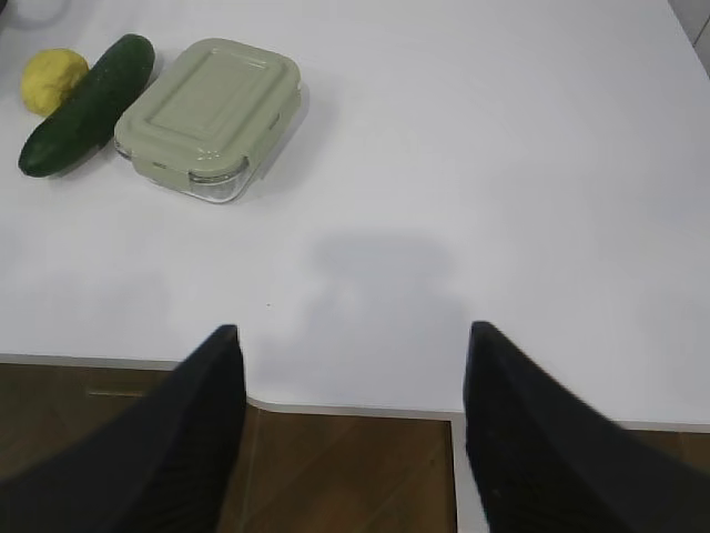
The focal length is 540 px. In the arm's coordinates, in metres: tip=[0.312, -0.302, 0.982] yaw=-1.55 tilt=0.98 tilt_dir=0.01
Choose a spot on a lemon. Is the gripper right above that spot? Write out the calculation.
Lemon: at (51, 81)
Spot straight below the gripper: (339, 499)
Error right in the picture: about -0.235 m
Error up in the picture: about 0.316 m
Picture right, in the arm's axes = (cos(yaw), sin(yaw)) = (cos(-1.55), sin(-1.55)) = (0.021, -1.000)
Picture up, in the arm's axes = (-sin(yaw), cos(yaw)) = (1.000, 0.021)
Move = error right * picture right + error up * picture up = -0.235 * (0.021, -1.000) + 0.316 * (1.000, 0.021) = (0.311, 0.242) m
Goal = tip + move = (0.312, -0.302) + (0.311, 0.242) = (0.623, -0.060) m
Length of the move = sqrt(0.311^2 + 0.242^2) = 0.394 m
Lined up (within 0.02 m)? 0.394 >= 0.02, so no
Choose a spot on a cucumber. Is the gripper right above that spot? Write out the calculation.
Cucumber: at (88, 106)
Spot straight below the gripper: (339, 499)
Error right in the picture: about -0.198 m
Error up in the picture: about 0.286 m
Picture right, in the arm's axes = (cos(yaw), sin(yaw)) = (cos(-1.55), sin(-1.55)) = (0.021, -1.000)
Picture up, in the arm's axes = (-sin(yaw), cos(yaw)) = (1.000, 0.021)
Move = error right * picture right + error up * picture up = -0.198 * (0.021, -1.000) + 0.286 * (1.000, 0.021) = (0.282, 0.204) m
Goal = tip + move = (0.312, -0.302) + (0.282, 0.204) = (0.594, -0.098) m
Length of the move = sqrt(0.282^2 + 0.204^2) = 0.348 m
Lined up (within 0.02 m)? 0.348 >= 0.02, so no
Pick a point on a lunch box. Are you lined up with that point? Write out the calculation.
Lunch box: at (209, 117)
Spot straight below the gripper: (339, 499)
Error right in the picture: about -0.095 m
Error up in the picture: about 0.251 m
Picture right, in the arm's axes = (cos(yaw), sin(yaw)) = (cos(-1.55), sin(-1.55)) = (0.021, -1.000)
Picture up, in the arm's axes = (-sin(yaw), cos(yaw)) = (1.000, 0.021)
Move = error right * picture right + error up * picture up = -0.095 * (0.021, -1.000) + 0.251 * (1.000, 0.021) = (0.249, 0.100) m
Goal = tip + move = (0.312, -0.302) + (0.249, 0.100) = (0.561, -0.202) m
Length of the move = sqrt(0.249^2 + 0.100^2) = 0.268 m
Lined up (within 0.02 m)? 0.268 >= 0.02, so no
